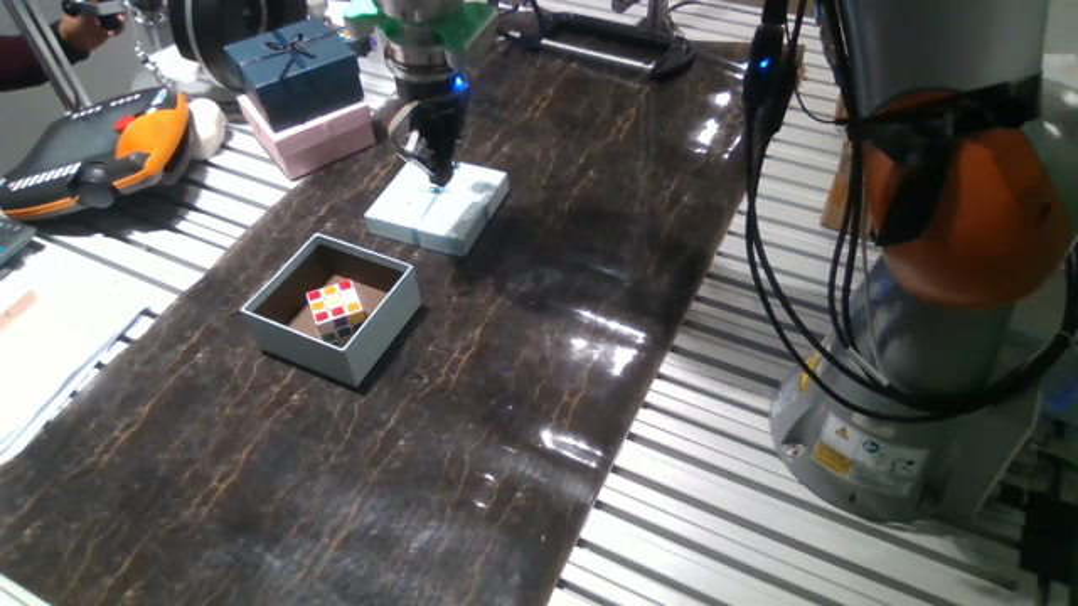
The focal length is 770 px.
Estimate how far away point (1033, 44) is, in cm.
45.8
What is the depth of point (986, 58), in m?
0.46
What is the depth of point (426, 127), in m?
0.87
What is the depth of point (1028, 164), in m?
0.47
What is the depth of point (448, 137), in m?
0.93
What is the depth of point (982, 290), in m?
0.49
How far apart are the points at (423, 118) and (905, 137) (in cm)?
53.1
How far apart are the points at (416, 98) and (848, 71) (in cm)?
47.8
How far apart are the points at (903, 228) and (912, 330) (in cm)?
8.5
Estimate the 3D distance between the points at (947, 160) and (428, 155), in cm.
57.3
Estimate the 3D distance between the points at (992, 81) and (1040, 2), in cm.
5.3
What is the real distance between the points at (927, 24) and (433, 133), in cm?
55.8
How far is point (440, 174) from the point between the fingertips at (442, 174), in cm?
2.3
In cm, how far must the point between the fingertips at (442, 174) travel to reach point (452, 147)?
4.6
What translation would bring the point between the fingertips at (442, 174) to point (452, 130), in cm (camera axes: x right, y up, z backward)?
1.9, 4.3, 5.7
